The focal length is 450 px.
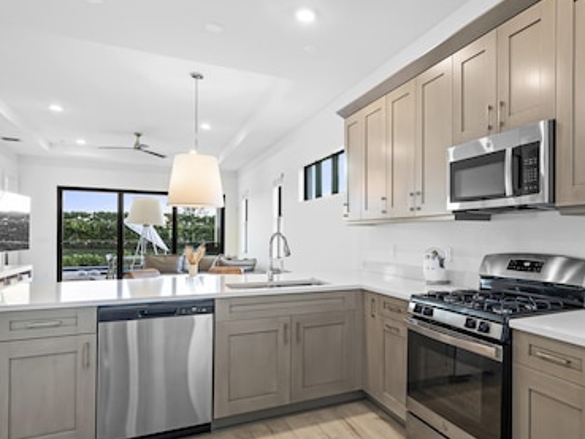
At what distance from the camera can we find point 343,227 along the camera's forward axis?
4.76m

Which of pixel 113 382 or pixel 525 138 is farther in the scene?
pixel 113 382

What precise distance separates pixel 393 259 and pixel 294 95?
2.15 m

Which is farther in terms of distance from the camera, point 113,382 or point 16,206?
point 16,206

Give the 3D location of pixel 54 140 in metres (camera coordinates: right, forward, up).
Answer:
(-3.78, 8.40, 1.27)

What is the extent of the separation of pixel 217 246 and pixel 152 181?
193 centimetres

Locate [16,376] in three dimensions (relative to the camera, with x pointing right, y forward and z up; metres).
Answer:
(-1.37, 2.59, -0.81)

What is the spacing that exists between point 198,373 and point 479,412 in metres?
1.72

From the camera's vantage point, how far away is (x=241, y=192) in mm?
10511

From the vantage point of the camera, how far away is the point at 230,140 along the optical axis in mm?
7706

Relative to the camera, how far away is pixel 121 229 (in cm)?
1011

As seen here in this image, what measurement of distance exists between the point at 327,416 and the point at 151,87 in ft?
13.0

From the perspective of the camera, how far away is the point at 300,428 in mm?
2894

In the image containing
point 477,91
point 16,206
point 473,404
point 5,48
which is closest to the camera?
point 473,404

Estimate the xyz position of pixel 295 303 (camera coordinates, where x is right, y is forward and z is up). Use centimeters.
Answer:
(4, 309, -57)

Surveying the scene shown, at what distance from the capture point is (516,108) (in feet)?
6.90

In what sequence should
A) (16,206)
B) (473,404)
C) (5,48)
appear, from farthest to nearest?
(16,206) > (5,48) > (473,404)

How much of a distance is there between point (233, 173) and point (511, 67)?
29.9 feet

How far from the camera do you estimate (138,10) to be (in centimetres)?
317

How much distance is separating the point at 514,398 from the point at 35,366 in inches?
94.1

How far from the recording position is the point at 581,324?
1622 mm

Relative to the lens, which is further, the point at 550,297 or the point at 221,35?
the point at 221,35

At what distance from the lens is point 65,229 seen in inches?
392
